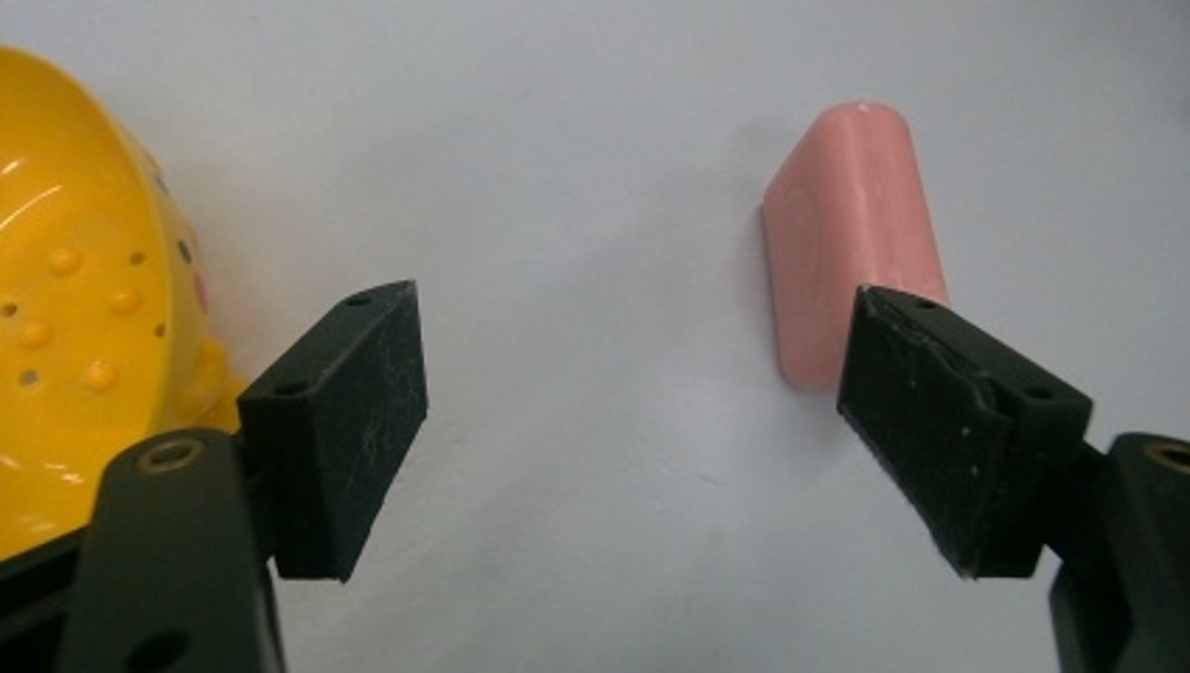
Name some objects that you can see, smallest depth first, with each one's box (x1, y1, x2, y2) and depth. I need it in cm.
1. yellow plastic colander: [0, 48, 241, 561]; 15.9 cm
2. pink block: [763, 104, 949, 390]; 16.7 cm

